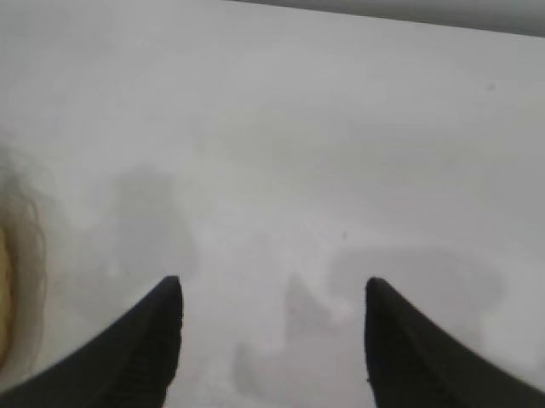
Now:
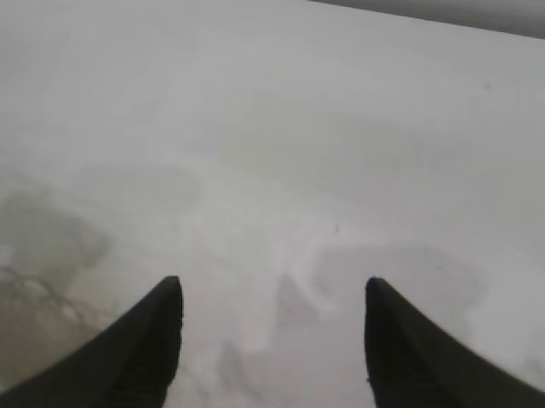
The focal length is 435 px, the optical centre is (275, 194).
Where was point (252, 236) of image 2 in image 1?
[260, 242]
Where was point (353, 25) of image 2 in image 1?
[355, 30]
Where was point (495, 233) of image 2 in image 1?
[502, 233]
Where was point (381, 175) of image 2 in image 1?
[387, 178]
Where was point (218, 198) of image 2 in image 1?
[226, 205]
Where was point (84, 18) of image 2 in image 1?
[93, 33]
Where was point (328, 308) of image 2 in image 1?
[337, 311]
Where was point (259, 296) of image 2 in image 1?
[268, 301]
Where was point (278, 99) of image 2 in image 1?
[283, 106]
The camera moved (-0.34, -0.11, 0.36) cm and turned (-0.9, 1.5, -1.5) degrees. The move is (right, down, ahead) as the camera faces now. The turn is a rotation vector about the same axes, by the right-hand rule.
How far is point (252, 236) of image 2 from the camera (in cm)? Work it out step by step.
Match in image 1: (260, 242)
Lens distortion: small
Without the rotation = (260, 242) rotated by (0.9, -1.5, 1.5) degrees = (247, 235)
Parallax in x = 247 - 252 = -5 px, too small to triangulate
Estimated depth: about 30.6 cm
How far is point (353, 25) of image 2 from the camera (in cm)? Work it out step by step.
Match in image 1: (355, 30)
Lens distortion: small
Without the rotation = (355, 30) rotated by (0.9, -1.5, 1.5) degrees = (348, 25)
Parallax in x = 348 - 353 = -5 px, too small to triangulate
Estimated depth: about 33.0 cm
